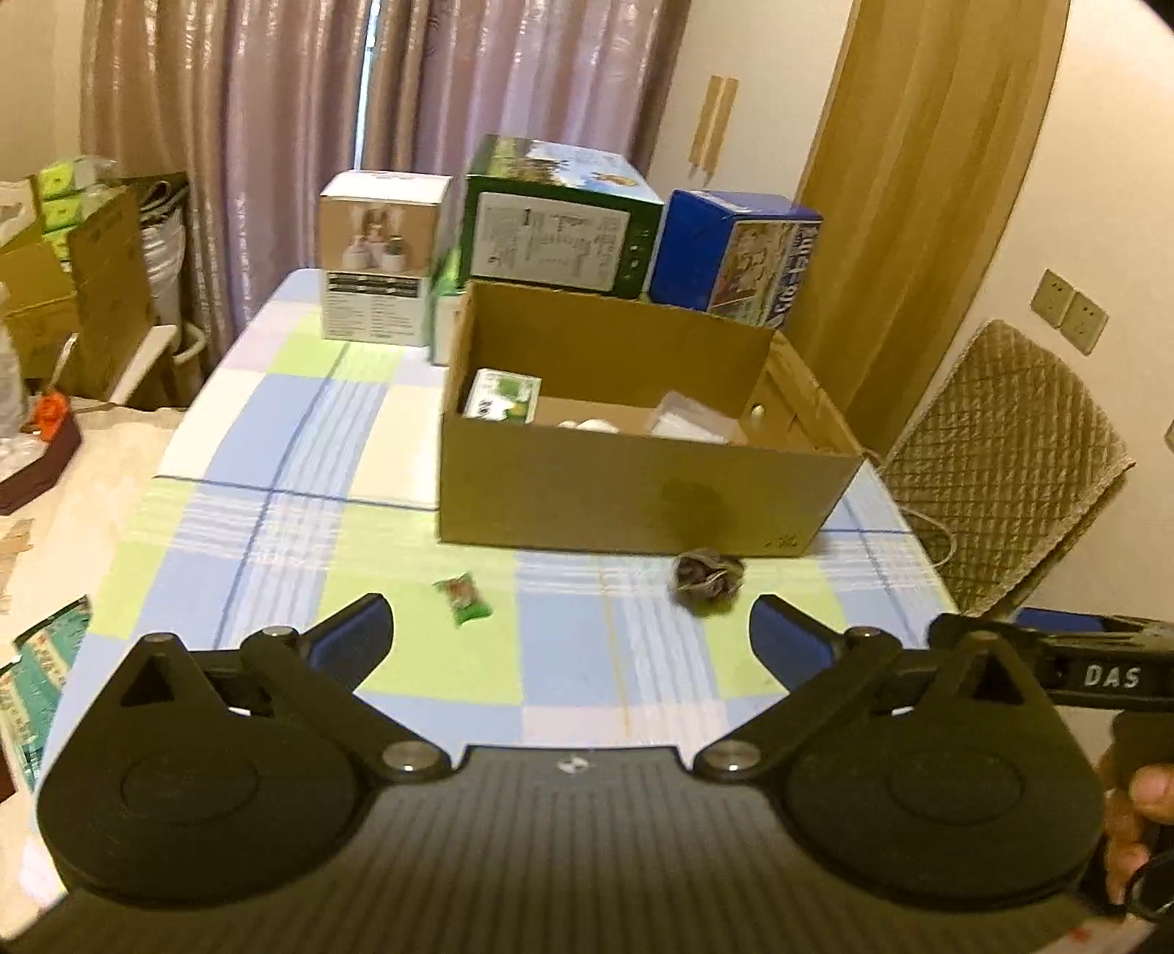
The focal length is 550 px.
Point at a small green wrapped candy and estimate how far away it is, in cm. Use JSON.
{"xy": [461, 591], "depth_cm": 38.5}
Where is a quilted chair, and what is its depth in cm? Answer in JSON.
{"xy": [1006, 470], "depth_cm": 75.2}
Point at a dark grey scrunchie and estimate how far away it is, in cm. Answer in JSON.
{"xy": [706, 578], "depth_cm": 40.9}
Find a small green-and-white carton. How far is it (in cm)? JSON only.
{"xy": [503, 397], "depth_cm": 46.8}
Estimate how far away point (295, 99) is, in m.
1.124
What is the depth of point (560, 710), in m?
0.342
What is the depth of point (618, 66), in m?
1.213
